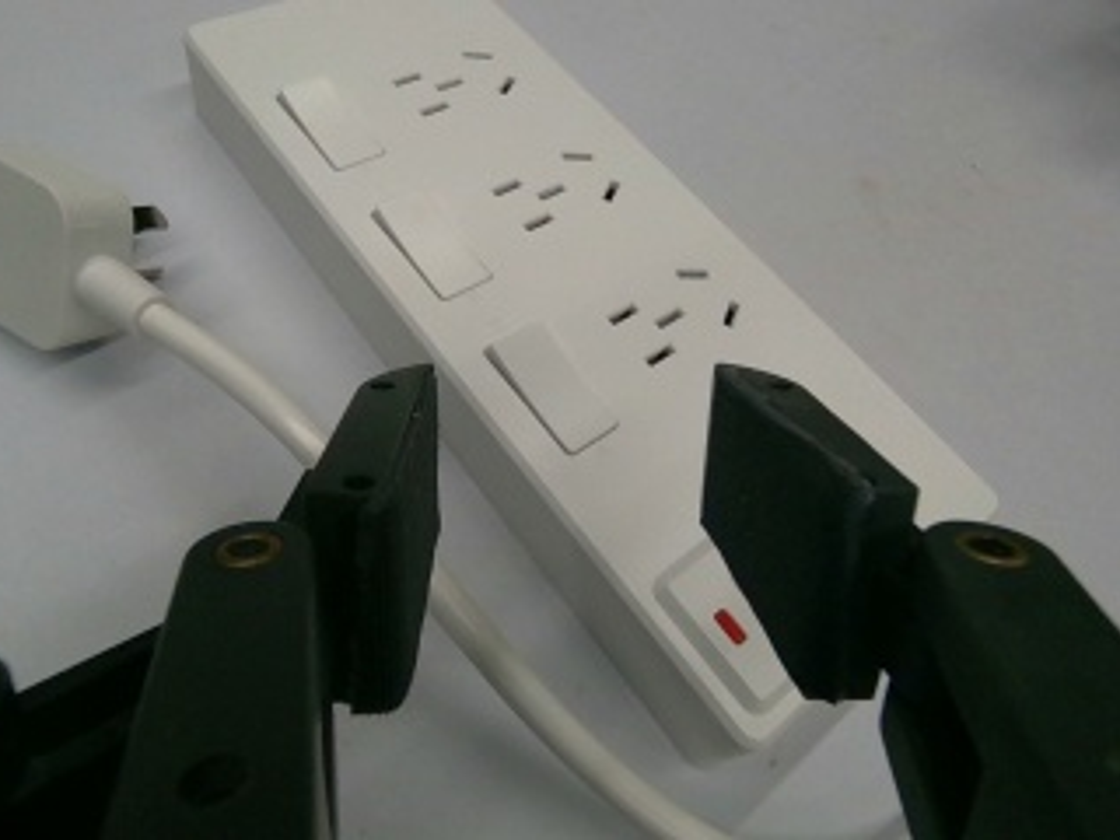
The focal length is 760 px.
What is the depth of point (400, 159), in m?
0.18
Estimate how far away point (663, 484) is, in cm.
15.1
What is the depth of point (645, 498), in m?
0.15
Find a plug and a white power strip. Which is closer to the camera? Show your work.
Plug: at (43, 222), depth ≈ 14.7 cm
White power strip: at (530, 264), depth ≈ 17.3 cm
Compare the depths: 14.7 < 17.3
Closer to the camera: plug
